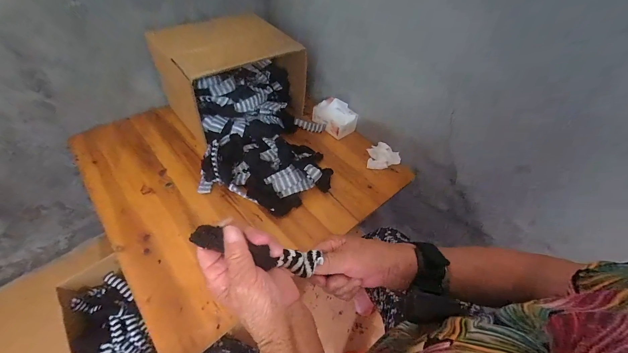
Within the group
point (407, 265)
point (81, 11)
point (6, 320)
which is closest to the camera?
point (407, 265)

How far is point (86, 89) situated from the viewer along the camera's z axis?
72.9cm

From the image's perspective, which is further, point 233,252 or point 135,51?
point 135,51

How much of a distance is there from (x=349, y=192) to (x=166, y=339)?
51.2cm

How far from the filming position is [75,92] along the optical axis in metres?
0.713

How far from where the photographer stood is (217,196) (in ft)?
2.282

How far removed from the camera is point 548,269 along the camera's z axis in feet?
1.037

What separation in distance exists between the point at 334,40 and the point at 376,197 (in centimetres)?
59.8

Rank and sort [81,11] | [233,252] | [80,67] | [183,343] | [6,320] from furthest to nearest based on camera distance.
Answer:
[6,320] > [80,67] > [81,11] > [183,343] > [233,252]

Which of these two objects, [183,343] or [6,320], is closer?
[183,343]

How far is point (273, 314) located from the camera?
0.797 feet

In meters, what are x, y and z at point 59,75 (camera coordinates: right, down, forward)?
(-0.644, -0.256, 0.672)

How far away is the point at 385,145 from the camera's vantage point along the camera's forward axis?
81.2 centimetres

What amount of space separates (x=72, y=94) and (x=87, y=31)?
17.3 cm

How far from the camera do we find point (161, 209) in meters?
0.648

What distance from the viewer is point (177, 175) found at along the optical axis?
2.380 ft

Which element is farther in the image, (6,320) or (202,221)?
(6,320)

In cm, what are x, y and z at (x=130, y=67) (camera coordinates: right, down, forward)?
(-53.3, -31.9, 77.2)

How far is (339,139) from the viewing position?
0.869 meters

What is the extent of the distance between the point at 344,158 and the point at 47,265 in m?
1.113

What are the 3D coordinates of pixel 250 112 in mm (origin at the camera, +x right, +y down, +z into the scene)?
(-194, -196, 811)

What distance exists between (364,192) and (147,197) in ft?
1.846

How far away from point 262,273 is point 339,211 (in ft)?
1.505
